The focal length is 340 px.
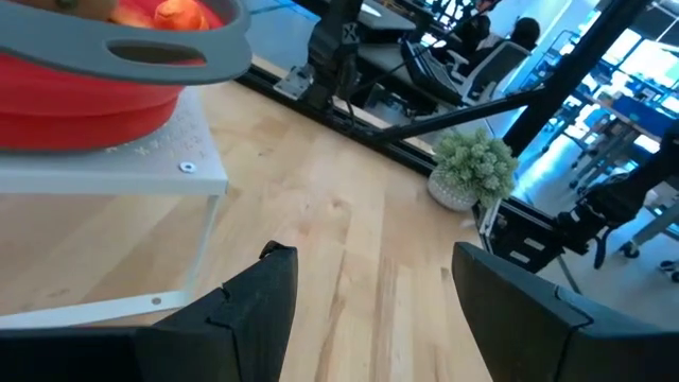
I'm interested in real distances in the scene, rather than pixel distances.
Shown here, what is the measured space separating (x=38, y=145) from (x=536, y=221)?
778mm

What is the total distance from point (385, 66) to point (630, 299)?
3.001 metres

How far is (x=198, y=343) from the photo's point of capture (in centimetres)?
4.9

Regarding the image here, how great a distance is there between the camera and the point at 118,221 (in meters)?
0.310

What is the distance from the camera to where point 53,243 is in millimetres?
269

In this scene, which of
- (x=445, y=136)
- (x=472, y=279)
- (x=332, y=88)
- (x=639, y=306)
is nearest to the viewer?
(x=472, y=279)

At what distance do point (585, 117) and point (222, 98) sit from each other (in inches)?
200.93

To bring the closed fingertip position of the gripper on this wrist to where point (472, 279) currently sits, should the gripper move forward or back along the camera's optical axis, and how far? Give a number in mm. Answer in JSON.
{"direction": "back", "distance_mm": 18}

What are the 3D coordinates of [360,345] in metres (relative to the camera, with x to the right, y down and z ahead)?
(0.017, 0.142, 0.322)

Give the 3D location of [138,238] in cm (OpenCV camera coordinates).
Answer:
(-18.3, 3.9, 30.6)

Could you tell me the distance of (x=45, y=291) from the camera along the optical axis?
241 mm

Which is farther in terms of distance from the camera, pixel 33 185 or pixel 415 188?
pixel 415 188

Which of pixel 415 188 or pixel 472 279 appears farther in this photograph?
pixel 415 188

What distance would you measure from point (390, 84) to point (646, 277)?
12.066ft

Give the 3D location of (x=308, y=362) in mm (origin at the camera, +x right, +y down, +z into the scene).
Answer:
(-29, 141, 287)

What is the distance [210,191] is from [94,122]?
0.224 feet

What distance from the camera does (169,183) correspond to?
188 millimetres

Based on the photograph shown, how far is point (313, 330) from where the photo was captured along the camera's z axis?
1.025 feet

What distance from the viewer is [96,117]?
5.99 inches

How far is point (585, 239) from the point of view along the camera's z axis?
70.1cm

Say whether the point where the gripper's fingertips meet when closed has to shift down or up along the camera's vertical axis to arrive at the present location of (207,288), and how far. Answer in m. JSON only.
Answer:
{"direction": "down", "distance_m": 0.063}

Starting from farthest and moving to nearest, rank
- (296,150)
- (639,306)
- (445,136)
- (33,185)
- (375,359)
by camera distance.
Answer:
1. (639,306)
2. (445,136)
3. (296,150)
4. (375,359)
5. (33,185)

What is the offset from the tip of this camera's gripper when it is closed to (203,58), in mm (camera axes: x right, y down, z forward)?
(-64, -71, 22)

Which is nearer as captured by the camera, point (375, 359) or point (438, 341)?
point (375, 359)

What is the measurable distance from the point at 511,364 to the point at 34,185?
20.0cm

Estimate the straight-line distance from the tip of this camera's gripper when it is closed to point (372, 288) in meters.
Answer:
0.290

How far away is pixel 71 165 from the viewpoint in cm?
16.3
